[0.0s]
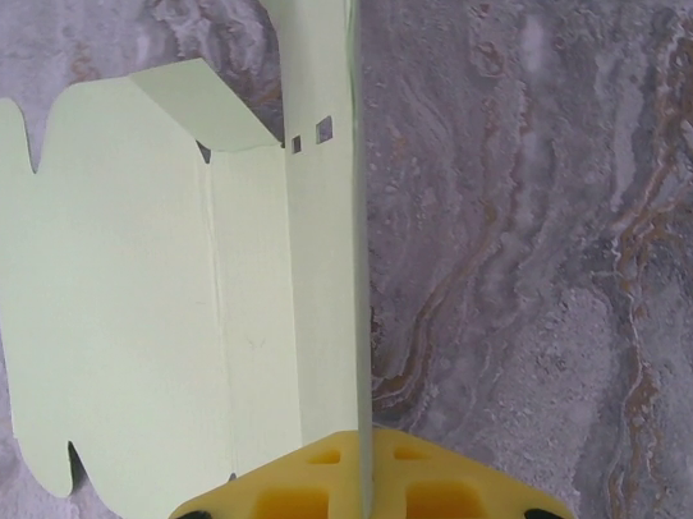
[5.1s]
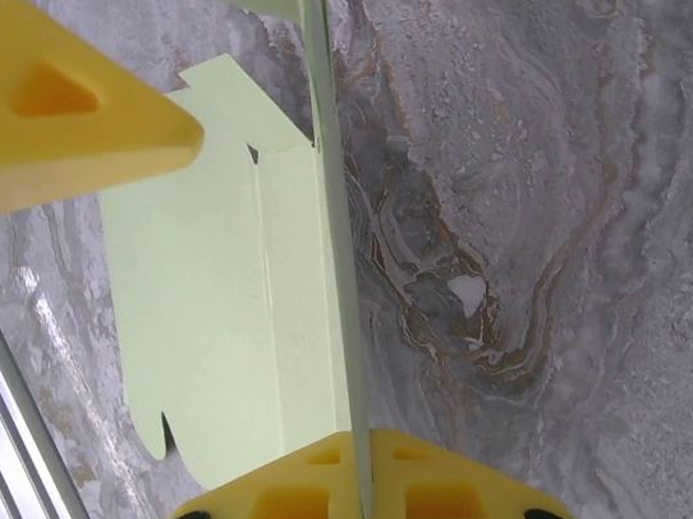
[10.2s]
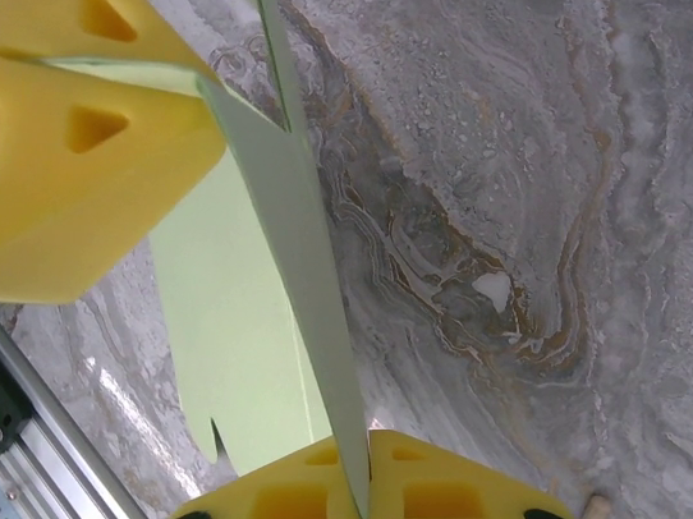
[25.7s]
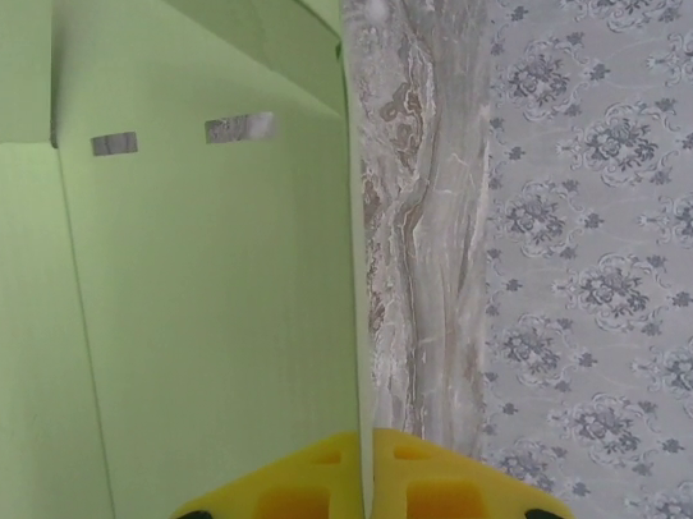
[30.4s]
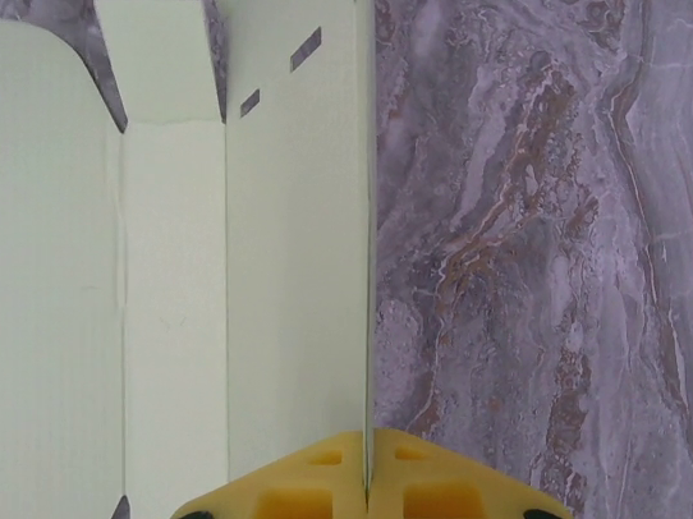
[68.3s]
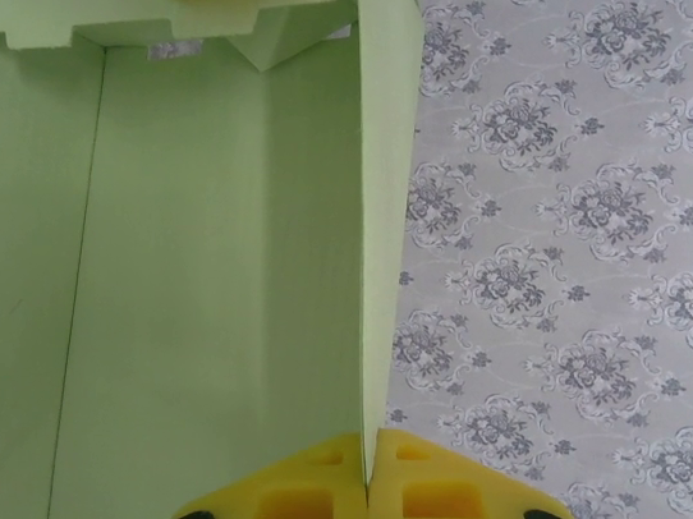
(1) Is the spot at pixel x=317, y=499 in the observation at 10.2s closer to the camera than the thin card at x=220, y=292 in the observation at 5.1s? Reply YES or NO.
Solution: YES
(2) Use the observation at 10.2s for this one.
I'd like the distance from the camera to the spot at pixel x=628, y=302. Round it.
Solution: about 0.24 m
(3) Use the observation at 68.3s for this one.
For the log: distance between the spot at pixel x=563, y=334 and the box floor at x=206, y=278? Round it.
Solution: about 0.30 m
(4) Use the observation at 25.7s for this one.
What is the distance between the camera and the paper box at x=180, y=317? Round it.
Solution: about 0.14 m
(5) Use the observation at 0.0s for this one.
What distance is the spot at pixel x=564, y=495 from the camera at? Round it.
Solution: about 0.25 m
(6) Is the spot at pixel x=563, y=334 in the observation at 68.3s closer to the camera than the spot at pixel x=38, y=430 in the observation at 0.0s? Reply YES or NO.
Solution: NO
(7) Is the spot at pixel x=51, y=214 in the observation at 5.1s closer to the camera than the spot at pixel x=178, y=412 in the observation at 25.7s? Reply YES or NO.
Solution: NO
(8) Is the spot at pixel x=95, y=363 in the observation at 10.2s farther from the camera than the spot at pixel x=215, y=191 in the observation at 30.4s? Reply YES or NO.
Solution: YES
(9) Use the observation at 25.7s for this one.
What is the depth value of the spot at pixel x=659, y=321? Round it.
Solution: about 0.38 m
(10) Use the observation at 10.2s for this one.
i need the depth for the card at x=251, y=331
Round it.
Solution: about 0.26 m
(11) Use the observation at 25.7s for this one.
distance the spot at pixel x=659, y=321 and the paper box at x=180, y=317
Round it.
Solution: about 0.37 m
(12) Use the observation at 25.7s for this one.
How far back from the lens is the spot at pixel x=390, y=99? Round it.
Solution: about 0.30 m
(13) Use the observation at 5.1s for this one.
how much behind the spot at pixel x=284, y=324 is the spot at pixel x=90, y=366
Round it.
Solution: about 0.07 m
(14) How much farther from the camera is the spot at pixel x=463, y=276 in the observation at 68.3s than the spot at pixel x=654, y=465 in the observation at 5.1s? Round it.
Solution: 0.15 m
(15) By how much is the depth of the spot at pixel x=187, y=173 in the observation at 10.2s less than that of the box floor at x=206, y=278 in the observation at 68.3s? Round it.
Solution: 0.06 m
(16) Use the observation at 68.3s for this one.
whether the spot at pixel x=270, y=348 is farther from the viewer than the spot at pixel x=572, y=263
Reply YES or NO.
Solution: NO
